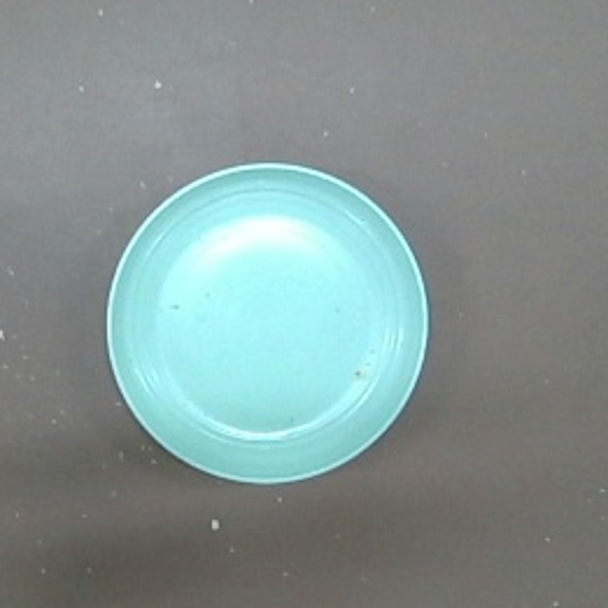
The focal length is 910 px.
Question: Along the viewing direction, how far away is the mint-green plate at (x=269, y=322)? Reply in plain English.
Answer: The mint-green plate at (x=269, y=322) is at a depth of 0.576 m.

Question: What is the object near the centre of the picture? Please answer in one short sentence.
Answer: The object near the centre is a round plate.

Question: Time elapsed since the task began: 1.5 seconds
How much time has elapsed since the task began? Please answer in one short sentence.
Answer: The time elapsed since the task began is 1.5 seconds.

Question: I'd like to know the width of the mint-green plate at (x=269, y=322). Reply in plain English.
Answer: Measured across, the mint-green plate at (x=269, y=322) comes to 0.200 m.

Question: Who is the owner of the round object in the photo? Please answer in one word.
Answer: Unknown

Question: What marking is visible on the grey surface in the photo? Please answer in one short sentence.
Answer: The grey surface is scattered with small pale specks.

